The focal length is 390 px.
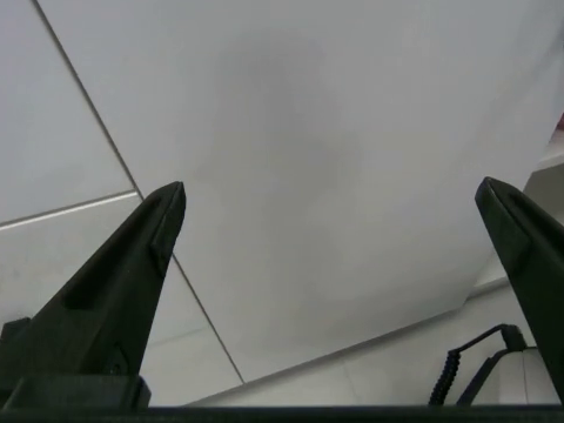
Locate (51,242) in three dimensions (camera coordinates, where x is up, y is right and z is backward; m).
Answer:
(-0.022, -0.162, -0.285)

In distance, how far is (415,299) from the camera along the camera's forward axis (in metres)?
0.540

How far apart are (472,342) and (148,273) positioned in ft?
2.415

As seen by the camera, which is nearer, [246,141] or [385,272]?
[246,141]

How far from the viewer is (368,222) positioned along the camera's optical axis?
370mm

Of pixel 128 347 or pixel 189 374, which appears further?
pixel 189 374

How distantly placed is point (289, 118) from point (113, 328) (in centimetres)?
20.3

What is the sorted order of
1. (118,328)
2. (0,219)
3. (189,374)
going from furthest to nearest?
1. (189,374)
2. (0,219)
3. (118,328)

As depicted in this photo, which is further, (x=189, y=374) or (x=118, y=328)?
(x=189, y=374)

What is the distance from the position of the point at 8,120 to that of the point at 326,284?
31.7cm

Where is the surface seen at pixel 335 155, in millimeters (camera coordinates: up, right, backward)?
(42, 42, -296)

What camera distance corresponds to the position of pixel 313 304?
45.4cm

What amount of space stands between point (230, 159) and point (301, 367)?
533 millimetres

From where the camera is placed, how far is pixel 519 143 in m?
0.356

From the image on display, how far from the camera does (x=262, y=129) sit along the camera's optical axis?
0.262 metres

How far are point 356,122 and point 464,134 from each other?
0.362ft

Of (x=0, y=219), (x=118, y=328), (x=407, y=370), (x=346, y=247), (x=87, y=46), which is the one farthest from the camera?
(x=407, y=370)

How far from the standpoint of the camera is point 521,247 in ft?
0.334

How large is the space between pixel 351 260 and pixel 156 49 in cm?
28.0

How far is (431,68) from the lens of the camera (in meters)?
0.263

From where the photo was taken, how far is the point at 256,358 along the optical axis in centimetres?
51.8

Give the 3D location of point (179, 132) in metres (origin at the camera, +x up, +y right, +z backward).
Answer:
(0.049, -0.063, -0.247)

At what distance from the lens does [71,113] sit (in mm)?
224
